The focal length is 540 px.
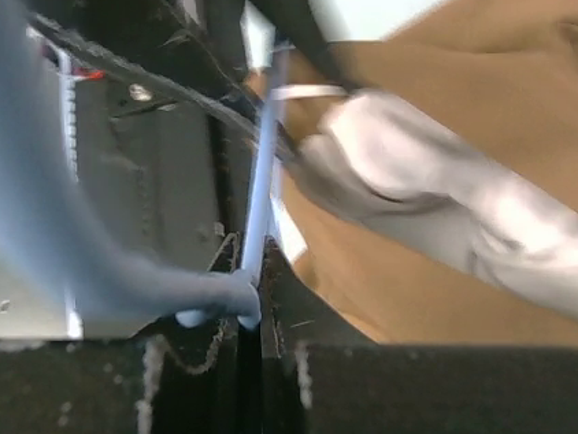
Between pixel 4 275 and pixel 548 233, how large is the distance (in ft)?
1.266

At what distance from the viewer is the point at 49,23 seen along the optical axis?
9.6 cm

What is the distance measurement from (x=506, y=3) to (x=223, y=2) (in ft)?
0.750

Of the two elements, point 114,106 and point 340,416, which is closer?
point 340,416

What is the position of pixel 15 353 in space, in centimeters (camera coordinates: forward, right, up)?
(3.3, -1.7, -0.9)

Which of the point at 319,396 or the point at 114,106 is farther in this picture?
the point at 114,106

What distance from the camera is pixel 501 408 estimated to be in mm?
33

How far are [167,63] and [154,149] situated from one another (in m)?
0.292

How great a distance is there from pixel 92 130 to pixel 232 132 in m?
0.119

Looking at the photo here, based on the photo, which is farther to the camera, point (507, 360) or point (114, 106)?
point (114, 106)

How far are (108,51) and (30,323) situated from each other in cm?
35.4

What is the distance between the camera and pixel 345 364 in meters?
0.034

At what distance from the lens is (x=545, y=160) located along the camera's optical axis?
0.767ft

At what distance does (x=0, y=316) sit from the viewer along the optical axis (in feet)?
1.349

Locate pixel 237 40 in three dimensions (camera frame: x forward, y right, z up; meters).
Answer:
(0.412, -0.041, 0.139)

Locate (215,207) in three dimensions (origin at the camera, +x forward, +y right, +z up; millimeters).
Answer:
(383, -53, 7)

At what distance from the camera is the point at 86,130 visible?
1.383ft

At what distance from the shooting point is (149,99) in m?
0.411

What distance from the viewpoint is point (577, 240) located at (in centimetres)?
25.6

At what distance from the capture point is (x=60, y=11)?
0.095 m

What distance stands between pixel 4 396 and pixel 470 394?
0.028 meters
